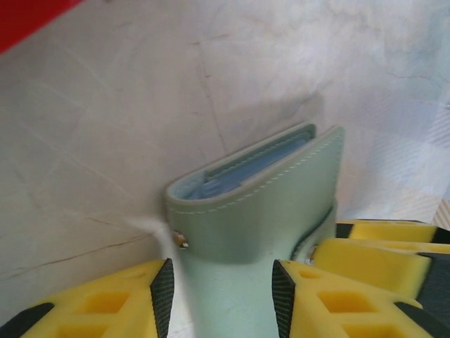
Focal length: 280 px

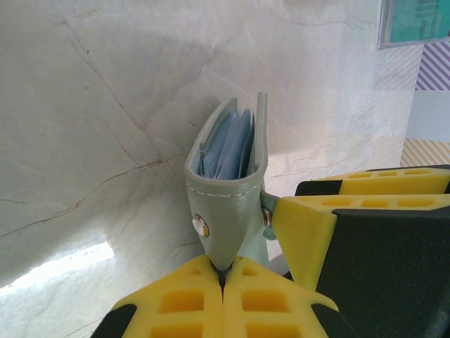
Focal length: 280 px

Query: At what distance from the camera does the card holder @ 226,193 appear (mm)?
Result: 68 millimeters
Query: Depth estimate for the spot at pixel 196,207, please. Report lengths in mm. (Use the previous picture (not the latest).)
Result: 79 millimeters
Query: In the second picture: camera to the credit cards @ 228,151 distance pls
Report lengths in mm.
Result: 96 millimeters
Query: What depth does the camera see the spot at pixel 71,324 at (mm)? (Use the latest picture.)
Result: 104 millimeters
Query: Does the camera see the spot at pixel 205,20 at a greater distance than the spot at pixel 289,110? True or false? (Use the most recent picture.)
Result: false
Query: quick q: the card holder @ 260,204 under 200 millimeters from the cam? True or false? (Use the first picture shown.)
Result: true
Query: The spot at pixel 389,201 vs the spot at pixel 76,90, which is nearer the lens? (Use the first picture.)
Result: the spot at pixel 76,90
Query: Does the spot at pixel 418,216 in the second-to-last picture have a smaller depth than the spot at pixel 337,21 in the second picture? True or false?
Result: false
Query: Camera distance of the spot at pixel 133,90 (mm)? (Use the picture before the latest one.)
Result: 70 millimeters
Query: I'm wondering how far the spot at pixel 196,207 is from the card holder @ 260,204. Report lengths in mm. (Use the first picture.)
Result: 21 millimeters
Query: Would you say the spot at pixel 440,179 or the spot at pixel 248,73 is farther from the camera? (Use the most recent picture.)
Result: the spot at pixel 248,73
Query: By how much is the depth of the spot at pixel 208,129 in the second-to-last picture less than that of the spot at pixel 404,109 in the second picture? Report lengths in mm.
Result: 326 millimeters
